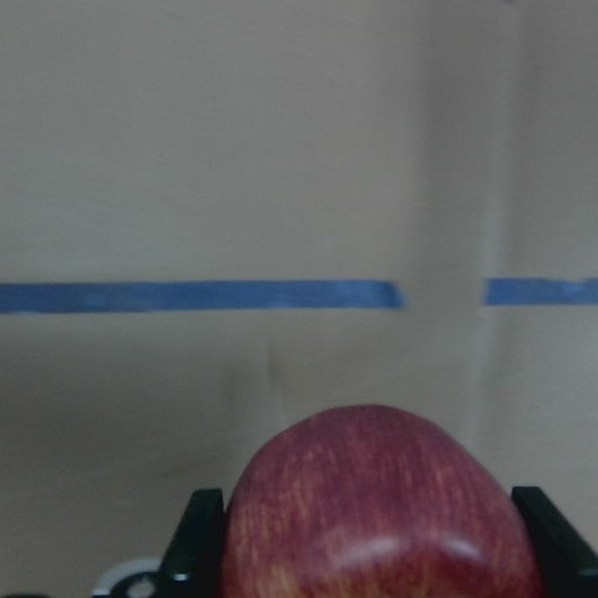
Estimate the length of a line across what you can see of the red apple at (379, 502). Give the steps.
True span ≈ 7.4 cm
Endpoints: (231, 502), (510, 502)
Apparent span = 510 - 231 = 279 px
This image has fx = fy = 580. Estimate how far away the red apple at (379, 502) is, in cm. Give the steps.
Depth = focal length × true span / apparent span = 580 × 7.4 / 279 = 15.4 cm
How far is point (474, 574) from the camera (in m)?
0.136
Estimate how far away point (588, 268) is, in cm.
20.0
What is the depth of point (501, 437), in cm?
20.6
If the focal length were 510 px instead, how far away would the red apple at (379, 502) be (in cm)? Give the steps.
Depth = focal length × true span / apparent span = 510 × 7.4 / 279 = 13.5 cm
